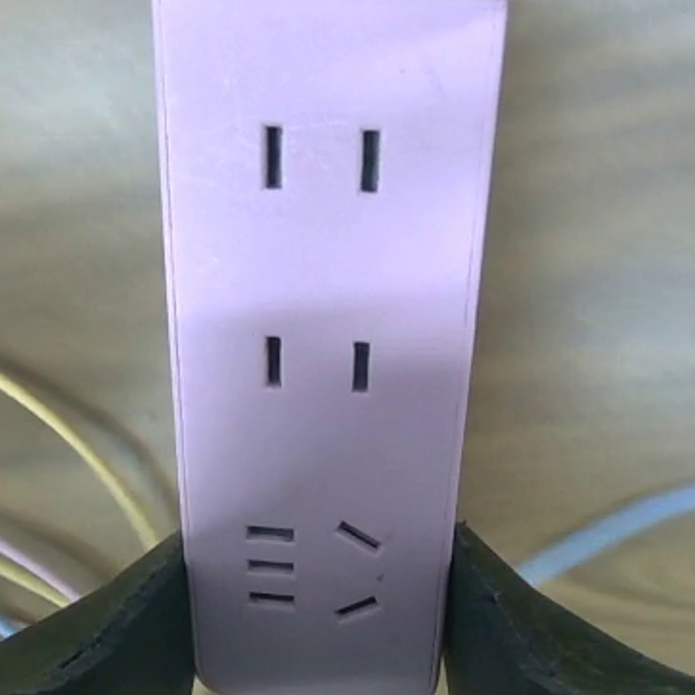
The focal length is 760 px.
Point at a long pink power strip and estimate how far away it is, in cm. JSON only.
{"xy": [326, 121], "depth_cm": 9.5}
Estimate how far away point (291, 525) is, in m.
0.118
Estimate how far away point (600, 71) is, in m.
0.125
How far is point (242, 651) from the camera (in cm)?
12.9
